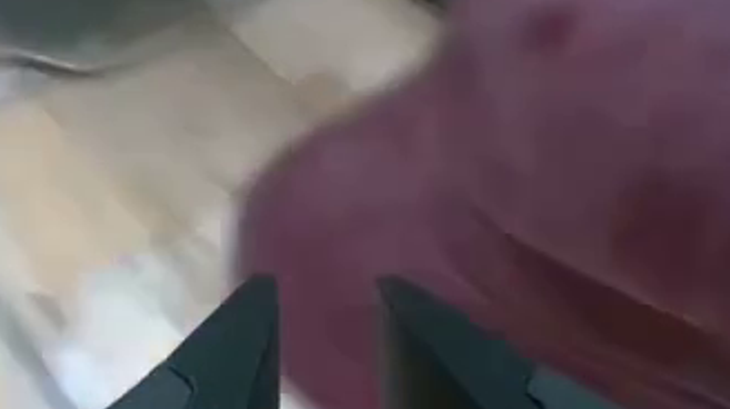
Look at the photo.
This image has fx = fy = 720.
Question: From the camera, how far is the point at (156, 343) in cm?
Answer: 23.4 centimeters

Question: camera to the point at (219, 123) distance pls
Measure in cm.
Answer: 29.2 centimeters

Question: Please determine whether the point at (377, 56) is closer to the camera than the point at (94, 334). Yes or no?
Answer: no

Question: At what distance from the camera does the point at (390, 76) appear in cm?
Answer: 32.5 centimeters

Question: Kindly provide the distance between the point at (219, 123) and the point at (377, 56). Measure in cm.
Answer: 8.3 centimeters

Question: Looking at this photo, what's the depth of the point at (23, 227) in cm?
Answer: 24.8 centimeters

